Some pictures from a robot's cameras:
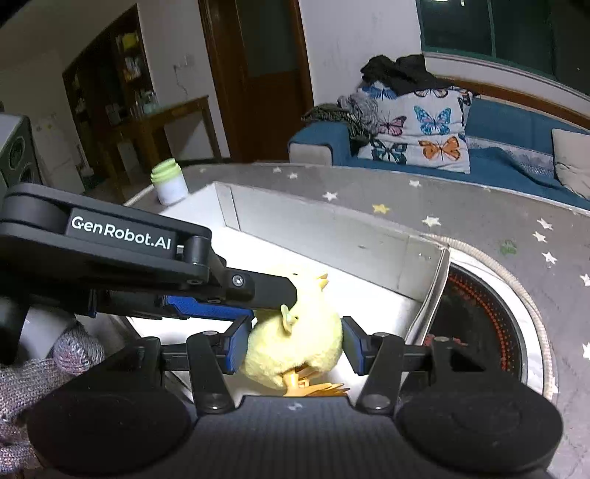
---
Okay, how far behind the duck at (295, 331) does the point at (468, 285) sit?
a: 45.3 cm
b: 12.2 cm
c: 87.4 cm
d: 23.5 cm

b

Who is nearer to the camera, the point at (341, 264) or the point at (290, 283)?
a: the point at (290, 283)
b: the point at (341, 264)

a

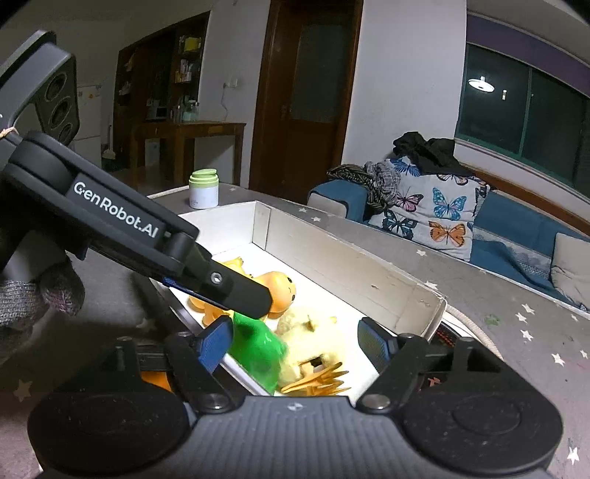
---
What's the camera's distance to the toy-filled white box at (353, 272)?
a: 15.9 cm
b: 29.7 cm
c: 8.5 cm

b

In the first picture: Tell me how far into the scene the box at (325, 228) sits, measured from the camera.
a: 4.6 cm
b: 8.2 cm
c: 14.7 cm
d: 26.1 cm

d

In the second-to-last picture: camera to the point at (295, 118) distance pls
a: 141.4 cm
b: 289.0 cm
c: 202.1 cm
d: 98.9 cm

c

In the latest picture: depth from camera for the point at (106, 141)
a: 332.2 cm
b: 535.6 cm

a

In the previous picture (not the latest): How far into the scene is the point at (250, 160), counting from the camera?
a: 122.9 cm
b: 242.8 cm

b

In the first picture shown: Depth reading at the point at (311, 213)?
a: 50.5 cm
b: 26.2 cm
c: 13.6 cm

b

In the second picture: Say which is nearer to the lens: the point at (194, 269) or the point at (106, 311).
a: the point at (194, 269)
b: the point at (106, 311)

a

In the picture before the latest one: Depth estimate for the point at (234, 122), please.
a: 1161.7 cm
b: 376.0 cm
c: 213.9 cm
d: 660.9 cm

c

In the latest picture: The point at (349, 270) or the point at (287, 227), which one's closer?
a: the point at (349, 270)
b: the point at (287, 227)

a

